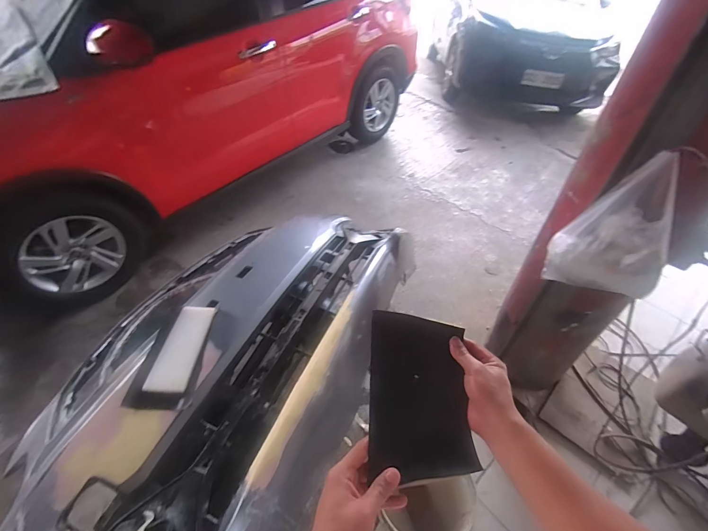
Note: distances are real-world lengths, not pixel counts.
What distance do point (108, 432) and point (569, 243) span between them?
44.98 inches

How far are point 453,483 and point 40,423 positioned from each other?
47.63 inches

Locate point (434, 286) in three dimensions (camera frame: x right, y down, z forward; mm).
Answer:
(506, 133, 2115)

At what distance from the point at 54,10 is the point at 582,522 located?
259.2cm

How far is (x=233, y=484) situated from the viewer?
576 millimetres

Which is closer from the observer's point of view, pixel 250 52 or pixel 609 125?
pixel 609 125

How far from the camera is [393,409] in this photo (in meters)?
0.457

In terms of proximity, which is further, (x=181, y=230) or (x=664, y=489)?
(x=181, y=230)

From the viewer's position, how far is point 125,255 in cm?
207.8

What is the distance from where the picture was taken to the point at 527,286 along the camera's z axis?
4.282ft

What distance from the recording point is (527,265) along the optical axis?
131.3 cm

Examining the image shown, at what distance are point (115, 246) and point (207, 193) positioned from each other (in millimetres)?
670

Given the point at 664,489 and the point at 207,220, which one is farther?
the point at 207,220

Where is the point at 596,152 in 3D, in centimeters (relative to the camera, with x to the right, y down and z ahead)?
(68.7, -32.1, 95.0)

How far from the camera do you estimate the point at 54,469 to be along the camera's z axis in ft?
1.949

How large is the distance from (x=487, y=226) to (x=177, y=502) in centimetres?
252.0

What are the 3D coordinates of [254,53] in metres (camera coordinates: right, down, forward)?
(-0.639, -1.362, 2.151)

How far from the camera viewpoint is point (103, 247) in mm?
1970

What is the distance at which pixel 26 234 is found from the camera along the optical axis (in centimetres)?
165.3

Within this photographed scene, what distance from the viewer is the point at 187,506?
0.532 meters

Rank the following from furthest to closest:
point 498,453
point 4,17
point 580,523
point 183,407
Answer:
point 4,17
point 183,407
point 498,453
point 580,523

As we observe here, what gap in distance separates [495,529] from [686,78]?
148.0 centimetres

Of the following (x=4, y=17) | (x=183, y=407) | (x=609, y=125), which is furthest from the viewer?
(x=4, y=17)
